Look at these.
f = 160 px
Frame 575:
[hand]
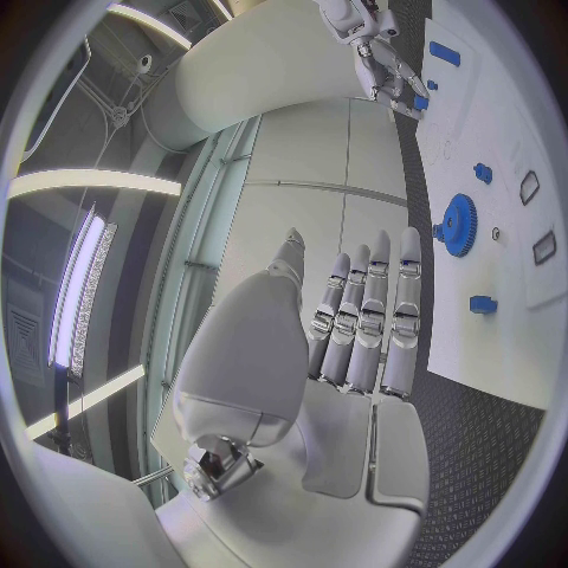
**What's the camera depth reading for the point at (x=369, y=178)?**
1.09 m

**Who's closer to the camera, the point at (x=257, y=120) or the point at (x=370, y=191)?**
the point at (x=370, y=191)

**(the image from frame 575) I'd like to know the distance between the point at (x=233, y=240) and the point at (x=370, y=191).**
1.25 m

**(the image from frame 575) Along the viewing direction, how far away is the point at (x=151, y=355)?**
1.53 m

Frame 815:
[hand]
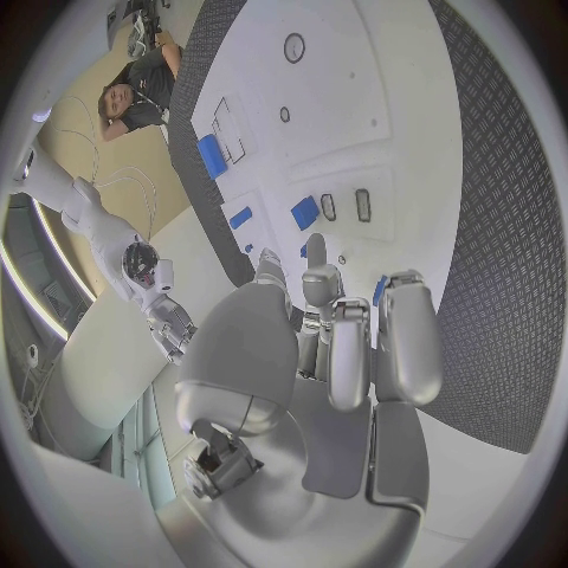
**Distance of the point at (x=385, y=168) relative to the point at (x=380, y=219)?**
0.03 m

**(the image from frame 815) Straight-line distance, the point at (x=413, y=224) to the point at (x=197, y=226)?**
1.66 m

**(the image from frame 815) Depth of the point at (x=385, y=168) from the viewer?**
0.09 m

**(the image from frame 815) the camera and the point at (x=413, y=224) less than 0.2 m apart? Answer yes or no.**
yes

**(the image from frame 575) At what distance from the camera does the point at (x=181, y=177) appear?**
1.75 m

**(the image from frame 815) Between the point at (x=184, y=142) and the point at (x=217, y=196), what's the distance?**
0.18 m

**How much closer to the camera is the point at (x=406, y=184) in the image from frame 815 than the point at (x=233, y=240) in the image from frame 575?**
1.38 m

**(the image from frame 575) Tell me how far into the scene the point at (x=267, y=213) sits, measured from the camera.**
1.38 m

